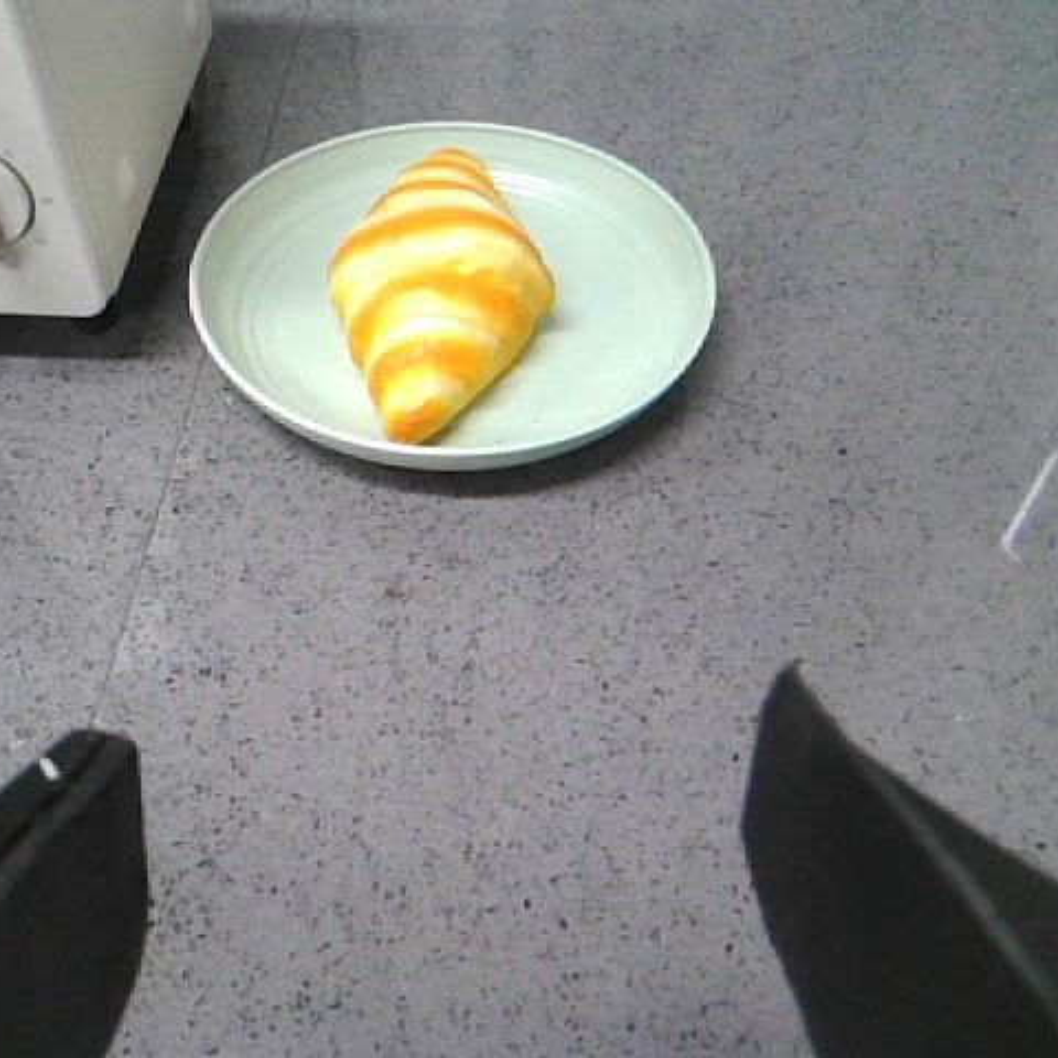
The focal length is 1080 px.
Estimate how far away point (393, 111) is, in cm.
53.4
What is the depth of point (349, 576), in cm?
35.3
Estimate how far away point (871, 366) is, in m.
0.412
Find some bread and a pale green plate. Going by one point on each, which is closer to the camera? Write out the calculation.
Bread: at (439, 281), depth: about 37.8 cm
Pale green plate: at (627, 254), depth: about 44.0 cm
Compare the depths: 37.8 < 44.0
Answer: bread
